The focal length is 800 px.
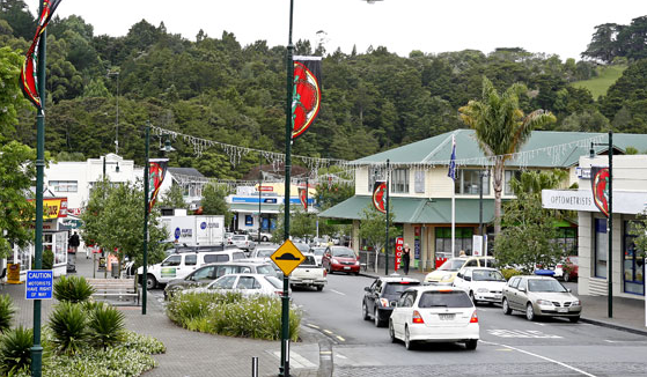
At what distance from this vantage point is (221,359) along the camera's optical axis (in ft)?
59.1

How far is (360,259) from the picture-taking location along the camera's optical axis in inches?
2302

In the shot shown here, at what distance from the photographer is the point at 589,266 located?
37.1 meters

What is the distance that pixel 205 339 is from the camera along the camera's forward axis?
21328mm

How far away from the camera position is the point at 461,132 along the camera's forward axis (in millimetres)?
60844

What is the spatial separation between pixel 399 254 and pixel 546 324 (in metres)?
23.2

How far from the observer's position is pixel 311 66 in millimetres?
16416

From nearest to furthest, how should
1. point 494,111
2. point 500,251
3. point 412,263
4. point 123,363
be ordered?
point 123,363 → point 500,251 → point 494,111 → point 412,263

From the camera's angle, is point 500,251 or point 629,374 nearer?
point 629,374

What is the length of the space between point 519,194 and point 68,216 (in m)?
27.5

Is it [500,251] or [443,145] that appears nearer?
[500,251]

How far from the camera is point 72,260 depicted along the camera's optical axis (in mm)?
48135

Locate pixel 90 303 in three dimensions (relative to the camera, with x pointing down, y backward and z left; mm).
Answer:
(2838, -19906, 5733)

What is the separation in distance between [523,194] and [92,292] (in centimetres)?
2282

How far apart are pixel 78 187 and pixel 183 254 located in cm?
3985

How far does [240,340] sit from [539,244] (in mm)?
18492

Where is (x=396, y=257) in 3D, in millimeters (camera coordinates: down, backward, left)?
(4308, -50242, -4563)

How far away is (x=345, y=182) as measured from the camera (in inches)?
2949

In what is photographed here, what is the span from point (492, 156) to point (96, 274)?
23884 millimetres

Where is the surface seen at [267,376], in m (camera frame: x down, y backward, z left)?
(3.73, -15.98, 1.10)

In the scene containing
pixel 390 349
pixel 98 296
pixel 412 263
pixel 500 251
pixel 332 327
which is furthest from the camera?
pixel 412 263

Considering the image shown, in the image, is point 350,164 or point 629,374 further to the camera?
point 350,164

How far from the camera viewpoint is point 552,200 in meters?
37.4
